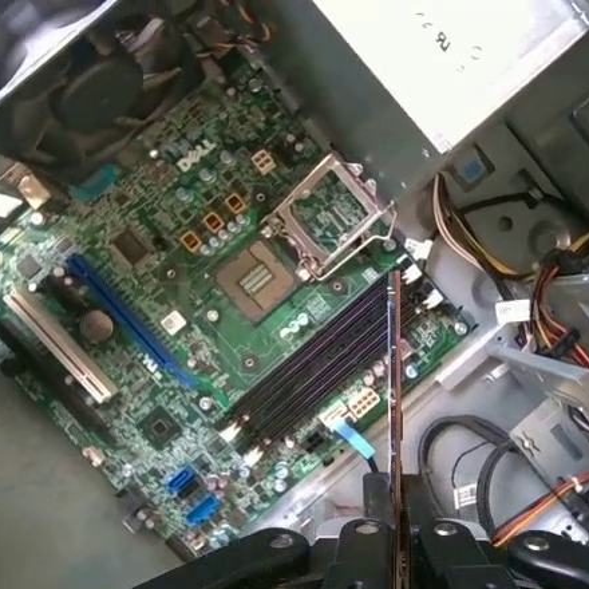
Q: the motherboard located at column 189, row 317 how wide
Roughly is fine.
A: 25 cm
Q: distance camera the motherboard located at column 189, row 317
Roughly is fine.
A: 34 cm
